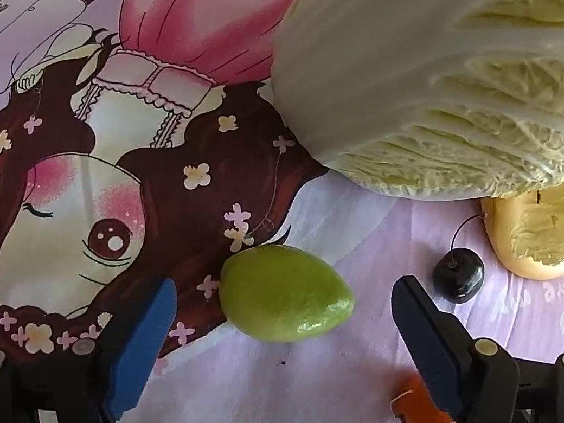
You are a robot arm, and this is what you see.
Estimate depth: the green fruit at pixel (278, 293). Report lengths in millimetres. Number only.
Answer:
125
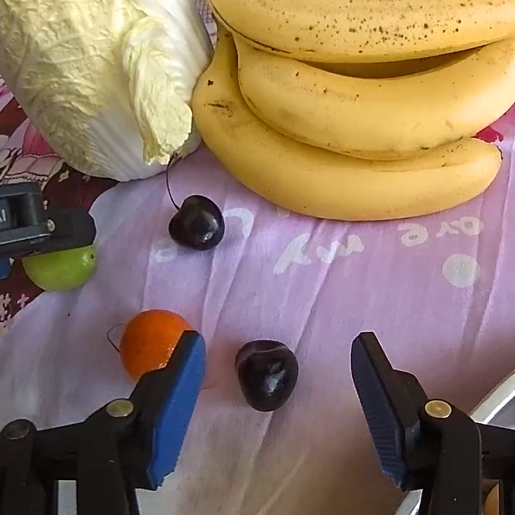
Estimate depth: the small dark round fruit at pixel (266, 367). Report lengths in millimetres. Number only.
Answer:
132
